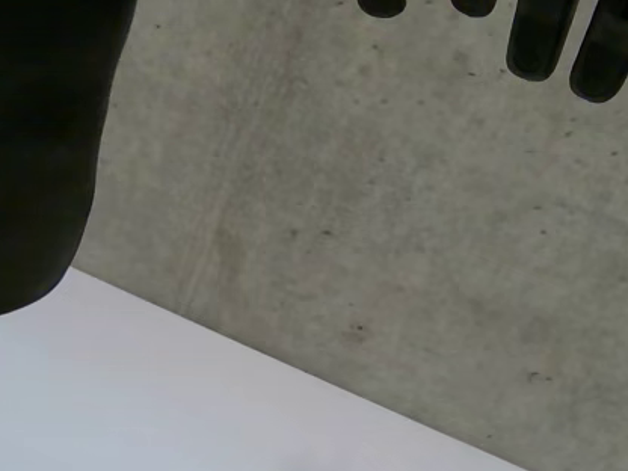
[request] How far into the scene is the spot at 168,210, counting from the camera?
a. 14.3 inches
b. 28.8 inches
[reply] b.
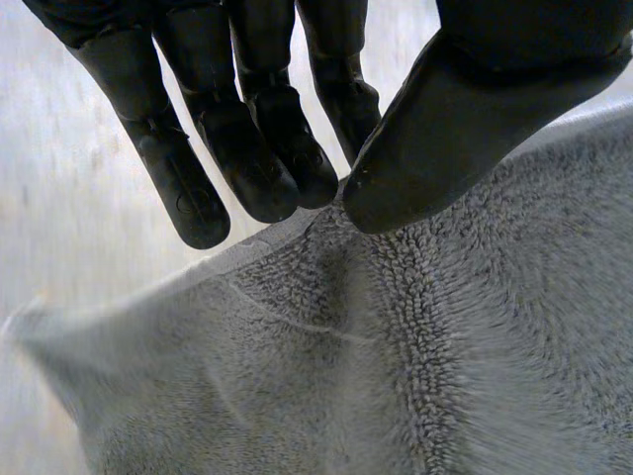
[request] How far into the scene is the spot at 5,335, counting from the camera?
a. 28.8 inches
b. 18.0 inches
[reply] b.
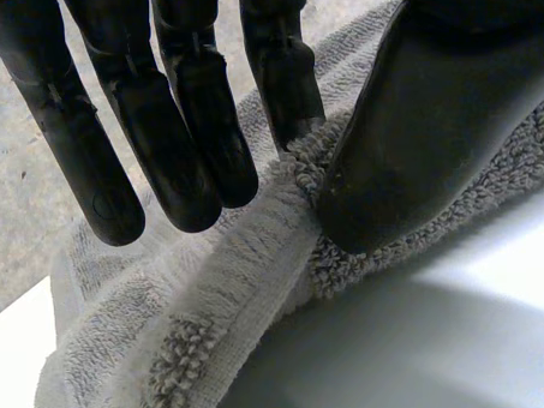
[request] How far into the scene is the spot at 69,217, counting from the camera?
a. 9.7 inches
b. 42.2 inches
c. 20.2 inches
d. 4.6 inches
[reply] c.
